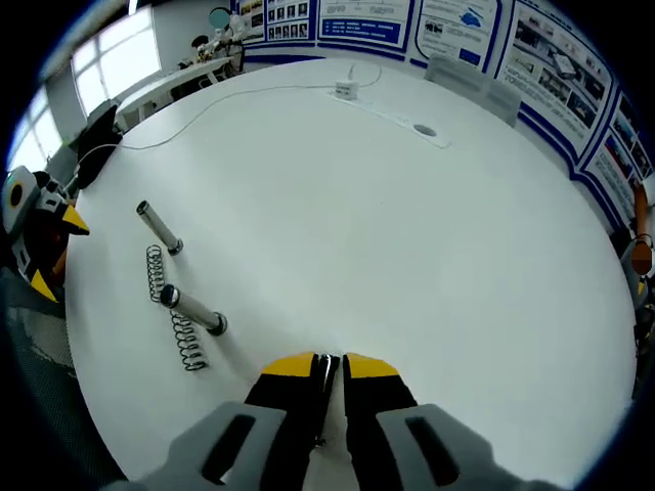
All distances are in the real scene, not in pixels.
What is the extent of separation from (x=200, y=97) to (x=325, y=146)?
502 millimetres

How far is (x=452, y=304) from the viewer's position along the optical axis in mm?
145

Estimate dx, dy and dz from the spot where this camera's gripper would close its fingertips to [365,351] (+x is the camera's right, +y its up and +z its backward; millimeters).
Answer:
(18, -2, -1)

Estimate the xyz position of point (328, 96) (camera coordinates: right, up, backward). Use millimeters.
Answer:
(-7, 309, -349)

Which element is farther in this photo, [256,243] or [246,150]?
[246,150]

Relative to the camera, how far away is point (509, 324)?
0.440 ft

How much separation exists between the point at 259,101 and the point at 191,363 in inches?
17.27

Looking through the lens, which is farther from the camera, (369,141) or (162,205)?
(369,141)

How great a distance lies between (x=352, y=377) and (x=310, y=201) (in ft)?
0.498

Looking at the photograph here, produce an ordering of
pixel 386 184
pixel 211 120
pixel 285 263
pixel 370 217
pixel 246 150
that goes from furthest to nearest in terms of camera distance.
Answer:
pixel 211 120 > pixel 246 150 > pixel 386 184 > pixel 370 217 > pixel 285 263

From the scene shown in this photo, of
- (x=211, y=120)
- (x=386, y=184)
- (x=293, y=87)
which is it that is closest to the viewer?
(x=386, y=184)

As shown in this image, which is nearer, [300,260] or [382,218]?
[300,260]

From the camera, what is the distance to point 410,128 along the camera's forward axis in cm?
29.0

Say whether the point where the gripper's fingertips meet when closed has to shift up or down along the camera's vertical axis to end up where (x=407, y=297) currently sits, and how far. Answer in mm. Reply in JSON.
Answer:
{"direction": "up", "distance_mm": 29}

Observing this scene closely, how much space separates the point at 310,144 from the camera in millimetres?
241

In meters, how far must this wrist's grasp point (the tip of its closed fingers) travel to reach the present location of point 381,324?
0.034

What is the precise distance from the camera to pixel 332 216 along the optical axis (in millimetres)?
182

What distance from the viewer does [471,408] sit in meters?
0.101

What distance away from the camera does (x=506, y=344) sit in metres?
0.125

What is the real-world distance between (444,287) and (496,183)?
0.221m

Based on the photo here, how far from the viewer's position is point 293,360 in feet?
0.303

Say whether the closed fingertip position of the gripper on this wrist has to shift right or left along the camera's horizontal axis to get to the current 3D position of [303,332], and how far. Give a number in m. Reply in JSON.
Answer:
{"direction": "left", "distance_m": 0.022}

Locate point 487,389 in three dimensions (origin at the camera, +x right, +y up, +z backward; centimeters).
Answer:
(12.0, -10.5, -10.7)

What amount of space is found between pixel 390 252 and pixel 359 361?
0.315 feet

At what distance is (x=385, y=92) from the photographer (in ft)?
1.303

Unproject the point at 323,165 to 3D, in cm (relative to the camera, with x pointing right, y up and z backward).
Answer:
(-0.8, 9.4, -21.9)

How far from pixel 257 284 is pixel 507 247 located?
0.247 m
